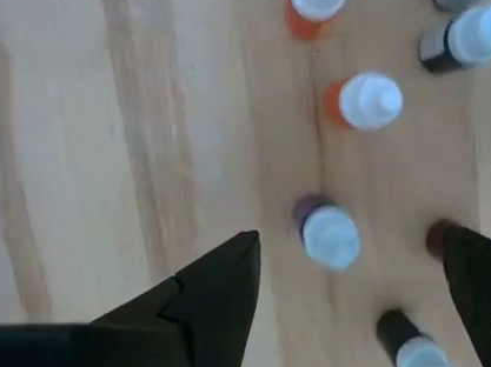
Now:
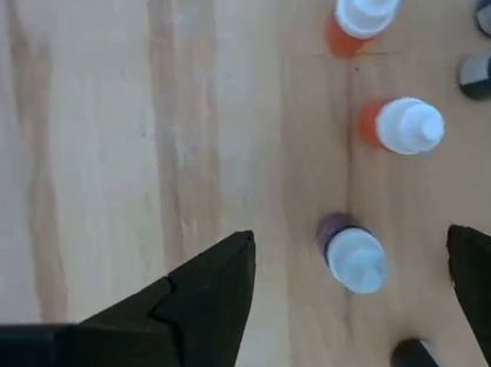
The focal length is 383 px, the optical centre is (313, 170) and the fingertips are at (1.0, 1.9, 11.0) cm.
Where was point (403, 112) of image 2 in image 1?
[362, 87]
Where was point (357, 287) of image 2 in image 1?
[332, 262]
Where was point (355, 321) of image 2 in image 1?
[338, 298]
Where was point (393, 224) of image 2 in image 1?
[365, 199]
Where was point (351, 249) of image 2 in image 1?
[325, 227]
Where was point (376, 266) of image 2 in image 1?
[350, 241]
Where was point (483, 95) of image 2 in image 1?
[443, 69]
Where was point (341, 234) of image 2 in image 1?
[315, 213]
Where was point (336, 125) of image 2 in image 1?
[302, 107]
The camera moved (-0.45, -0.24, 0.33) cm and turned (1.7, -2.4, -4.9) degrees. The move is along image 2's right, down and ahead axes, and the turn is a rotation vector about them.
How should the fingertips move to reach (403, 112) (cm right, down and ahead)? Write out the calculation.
Match in image 1: (362, 87)
Lens distortion: small
Without the rotation = (362, 87) rotated by (-1.7, 2.4, 4.9) degrees = (385, 103)
Disparity in x = 385 − 403 = -18 px
Pixels from centre = 385 − 313 = 72 px
Depth = (focal length × move right − pixels from centre × move ahead) ÷ disparity = (383 × (-0.45) − 72 × 0.33) ÷ (-18) = (-172.35 − 23.76) ÷ (-18) = -196.11 ÷ (-18) = 10.9 cm
Right of the camera = (x − centre x) × depth ÷ focal length = (403 − 313) × 10.9 ÷ 383 = 2.6 cm
Down from the camera = (y − centre y) × depth ÷ focal length = (112 − 170) × 10.9 ÷ 383 = -1.7 cm
Offset = (right, down, depth) − fingertips = (2.6, -1.7, 10.9) − (1.0, 1.9, 11.0) = (1.6, -3.6, -0.1) cm
Would the fingertips close on that exact spot? no
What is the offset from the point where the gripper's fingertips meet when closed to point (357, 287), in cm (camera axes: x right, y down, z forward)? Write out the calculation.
Match in image 1: (332, 262)
Lens distortion: small
Without the rotation = (332, 262) rotated by (-1.7, 2.4, 4.9) degrees = (340, 276)
Disparity in x = 340 − 357 = -17 px
Pixels from centre = 340 − 313 = 27 px
Depth = (focal length × move right − pixels from centre × move ahead) ÷ disparity = (383 × (-0.45) − 27 × 0.33) ÷ (-17) = (-172.35 − 8.91) ÷ (-17) = -181.26 ÷ (-17) = 10.7 cm
Right of the camera = (x − centre x) × depth ÷ focal length = (357 − 313) × 10.7 ÷ 383 = 1.2 cm
Down from the camera = (y − centre y) × depth ÷ focal length = (287 − 170) × 10.7 ÷ 383 = 3.3 cm
Offset = (right, down, depth) − fingertips = (1.2, 3.3, 10.7) − (1.0, 1.9, 11.0) = (0.2, 1.4, -0.3) cm
Would the fingertips close on that exact spot? maybe
